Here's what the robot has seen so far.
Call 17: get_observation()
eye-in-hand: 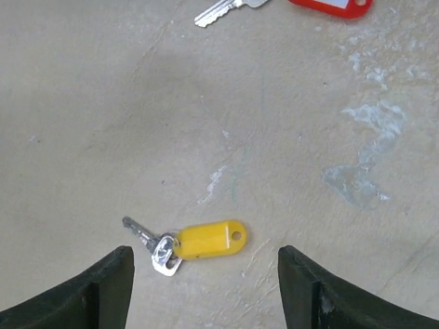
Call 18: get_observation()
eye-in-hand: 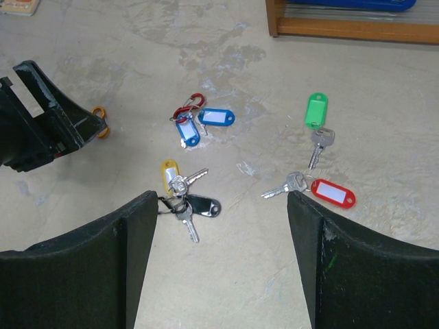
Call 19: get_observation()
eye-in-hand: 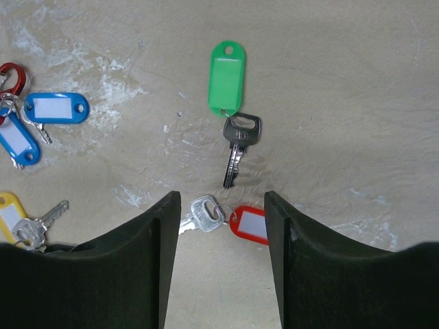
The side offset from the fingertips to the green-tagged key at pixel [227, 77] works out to 3 millimeters to the right.
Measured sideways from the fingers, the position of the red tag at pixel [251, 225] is 20 millimeters to the right.
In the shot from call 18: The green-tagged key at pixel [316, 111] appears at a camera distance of 325 millimeters.
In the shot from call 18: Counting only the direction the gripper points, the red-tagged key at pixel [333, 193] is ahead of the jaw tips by 82 millimeters.
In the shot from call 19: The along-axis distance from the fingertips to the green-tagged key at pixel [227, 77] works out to 74 millimeters.
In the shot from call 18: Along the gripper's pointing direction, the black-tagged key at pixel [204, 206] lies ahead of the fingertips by 88 millimeters.
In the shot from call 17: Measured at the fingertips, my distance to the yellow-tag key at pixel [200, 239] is 83 millimeters.
